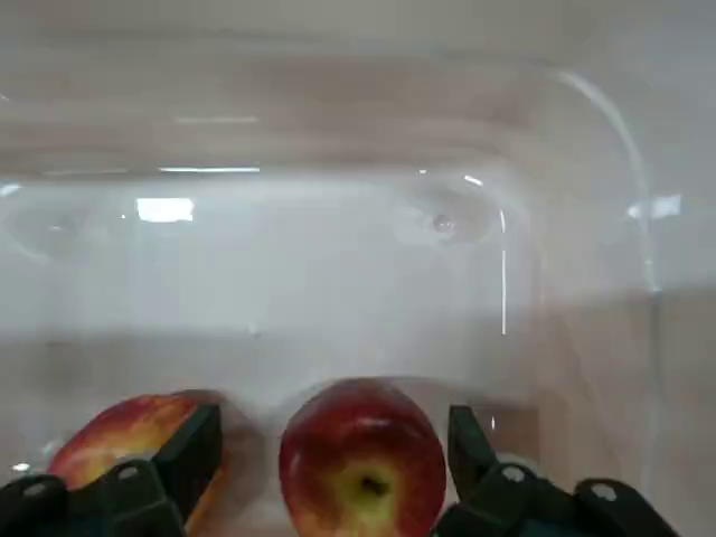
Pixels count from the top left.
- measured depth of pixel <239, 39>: 6 in.
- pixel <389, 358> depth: 9 in.
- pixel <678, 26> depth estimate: 5 in.
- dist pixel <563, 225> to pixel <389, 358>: 5 in.
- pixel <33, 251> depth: 9 in.
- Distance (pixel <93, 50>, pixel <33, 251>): 5 in.
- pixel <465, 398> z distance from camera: 9 in.
